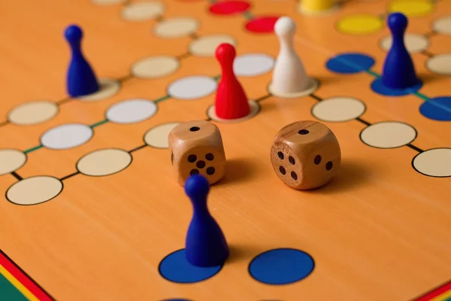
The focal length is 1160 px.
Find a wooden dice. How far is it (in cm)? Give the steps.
Location: (305, 155)
Edge pixels: (270, 156), (340, 153)
Size in the image = √((340 − 270)² + (156 − 153)²) = 70 px
Physical size ≈ 1.9 cm
Distance = focal length × physical size ÷ size in the image = 1160 × 1.9 ÷ 70 = 31.5 cm
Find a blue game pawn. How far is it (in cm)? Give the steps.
Location: (203, 228)
Edge pixels: (195, 175), (210, 266)
Size in the image = √((210 − 195)² + (266 − 175)²) = 92 px
Physical size ≈ 2.3 cm
Distance = focal length × physical size ÷ size in the image = 1160 × 2.3 ÷ 92 = 29.0 cm
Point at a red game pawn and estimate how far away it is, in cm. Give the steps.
Location: (229, 87)
Edge pixels: (224, 44), (234, 118)
Size in the image = √((234 − 224)² + (118 − 44)²) = 75 px
Physical size ≈ 2.3 cm
Distance = focal length × physical size ÷ size in the image = 1160 × 2.3 ÷ 75 = 35.6 cm
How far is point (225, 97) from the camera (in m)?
0.358
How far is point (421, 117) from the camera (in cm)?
34.9
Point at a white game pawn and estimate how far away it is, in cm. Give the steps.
Location: (289, 65)
Edge pixels: (283, 16), (293, 96)
Size in the image = √((293 − 283)² + (96 − 16)²) = 81 px
Physical size ≈ 2.6 cm
Distance = focal length × physical size ÷ size in the image = 1160 × 2.6 ÷ 81 = 37.2 cm
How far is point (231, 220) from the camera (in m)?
0.313
